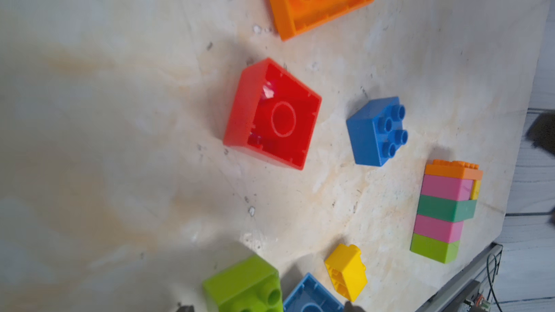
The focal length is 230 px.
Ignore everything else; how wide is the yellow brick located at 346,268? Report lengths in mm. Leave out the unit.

24

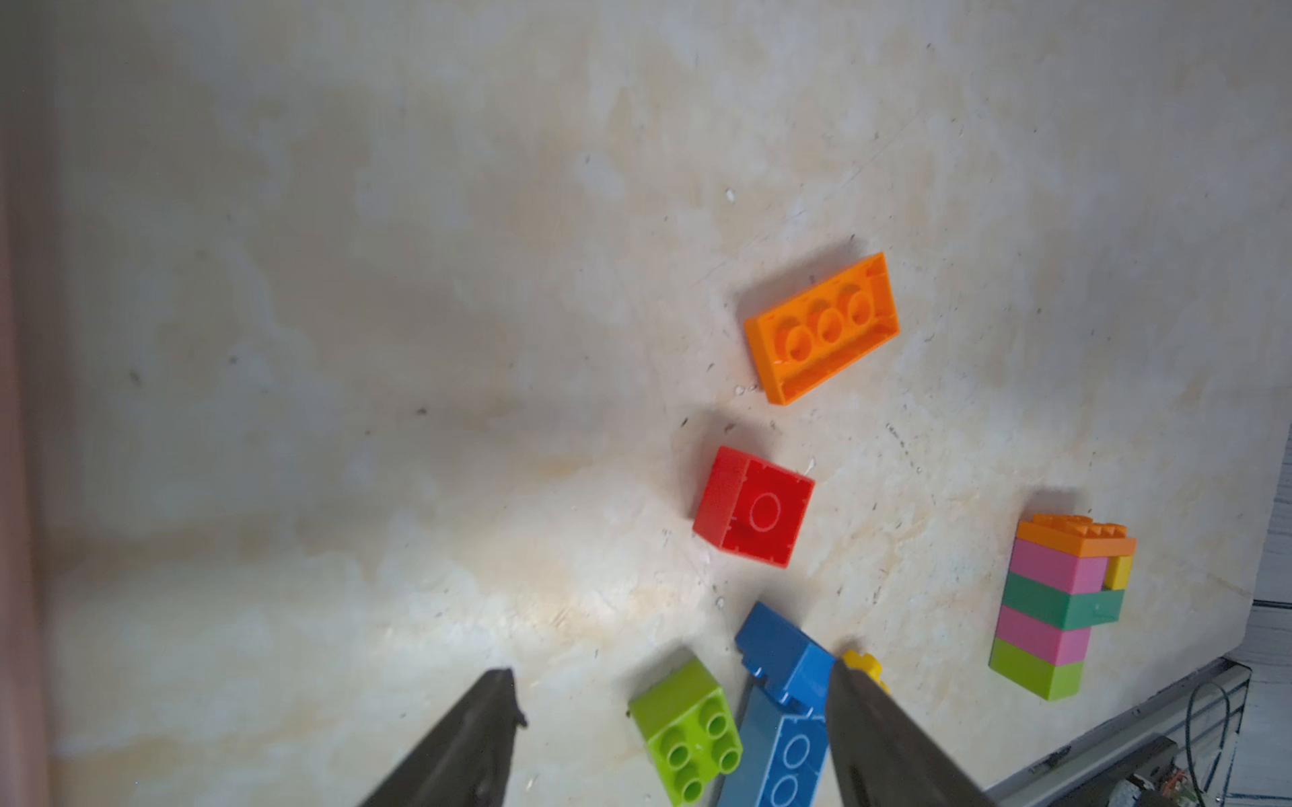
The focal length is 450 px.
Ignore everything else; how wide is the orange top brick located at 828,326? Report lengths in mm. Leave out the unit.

31

